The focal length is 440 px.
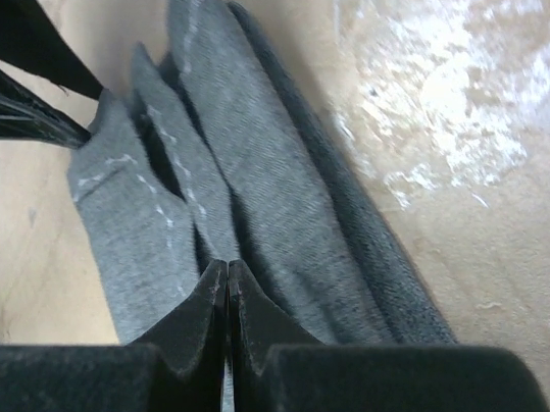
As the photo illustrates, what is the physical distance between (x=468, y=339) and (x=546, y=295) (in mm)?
25

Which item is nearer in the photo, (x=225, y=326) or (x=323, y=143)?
(x=225, y=326)

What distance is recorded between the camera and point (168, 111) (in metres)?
0.196

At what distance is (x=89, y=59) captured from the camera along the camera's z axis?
28.2cm

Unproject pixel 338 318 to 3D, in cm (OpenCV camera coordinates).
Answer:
(2.0, 3.7, 14.6)

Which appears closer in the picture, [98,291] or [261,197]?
[261,197]

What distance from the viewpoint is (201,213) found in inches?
7.37

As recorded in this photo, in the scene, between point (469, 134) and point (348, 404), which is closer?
point (348, 404)

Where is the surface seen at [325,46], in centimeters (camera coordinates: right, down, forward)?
(1.8, -5.8, 16.5)

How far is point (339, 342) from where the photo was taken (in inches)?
5.76

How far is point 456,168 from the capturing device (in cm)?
13.6

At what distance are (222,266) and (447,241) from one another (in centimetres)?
6.8

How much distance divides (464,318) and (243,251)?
0.079m

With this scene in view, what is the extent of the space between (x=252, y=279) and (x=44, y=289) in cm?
29.2

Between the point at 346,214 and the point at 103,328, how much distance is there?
7.94 inches

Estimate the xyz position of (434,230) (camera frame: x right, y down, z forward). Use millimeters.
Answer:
(48, 8, 141)

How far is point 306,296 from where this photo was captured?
15.3 centimetres

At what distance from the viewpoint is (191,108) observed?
19.2 cm

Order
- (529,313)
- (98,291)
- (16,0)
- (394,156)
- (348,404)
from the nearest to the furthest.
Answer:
(348,404), (529,313), (394,156), (16,0), (98,291)

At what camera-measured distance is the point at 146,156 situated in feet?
0.696

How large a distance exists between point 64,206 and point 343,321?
0.246 metres

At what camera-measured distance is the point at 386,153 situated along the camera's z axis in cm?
15.0

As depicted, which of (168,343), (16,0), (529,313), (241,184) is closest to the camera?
(168,343)
